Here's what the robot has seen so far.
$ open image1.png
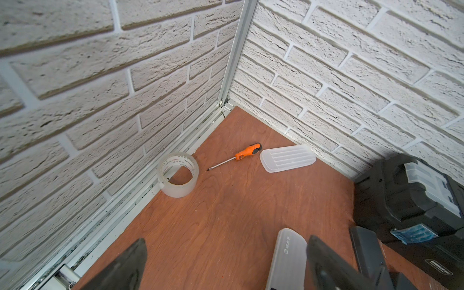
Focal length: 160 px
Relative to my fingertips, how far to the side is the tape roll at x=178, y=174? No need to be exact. 0.13 m to the left
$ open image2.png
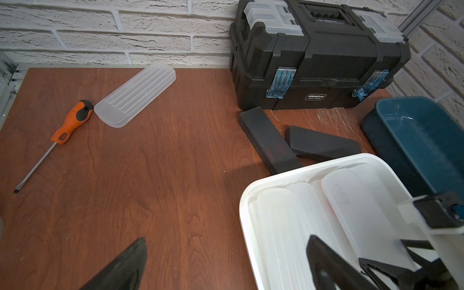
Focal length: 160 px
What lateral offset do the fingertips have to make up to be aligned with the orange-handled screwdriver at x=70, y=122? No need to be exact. 0.33 m to the left
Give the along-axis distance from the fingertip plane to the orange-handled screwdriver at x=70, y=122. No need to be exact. 0.27 m
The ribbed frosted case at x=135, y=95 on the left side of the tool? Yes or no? yes
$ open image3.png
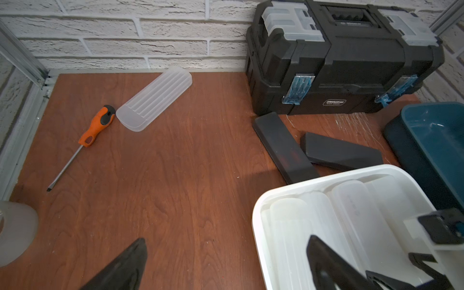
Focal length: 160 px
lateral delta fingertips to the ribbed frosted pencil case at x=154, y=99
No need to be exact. 0.19 m to the left
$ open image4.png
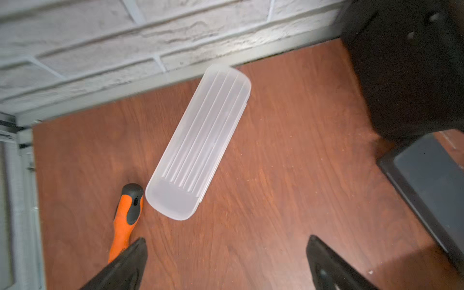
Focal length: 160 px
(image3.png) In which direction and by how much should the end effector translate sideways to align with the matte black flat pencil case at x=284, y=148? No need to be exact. 0.13 m to the right
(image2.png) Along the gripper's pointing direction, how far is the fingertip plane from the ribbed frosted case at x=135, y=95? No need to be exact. 0.36 m
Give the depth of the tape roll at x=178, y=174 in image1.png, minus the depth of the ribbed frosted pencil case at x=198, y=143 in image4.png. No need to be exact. 0.17 m
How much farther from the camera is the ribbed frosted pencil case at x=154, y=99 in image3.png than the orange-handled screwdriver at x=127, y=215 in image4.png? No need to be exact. 0.20 m
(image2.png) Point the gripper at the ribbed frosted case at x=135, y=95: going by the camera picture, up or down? up
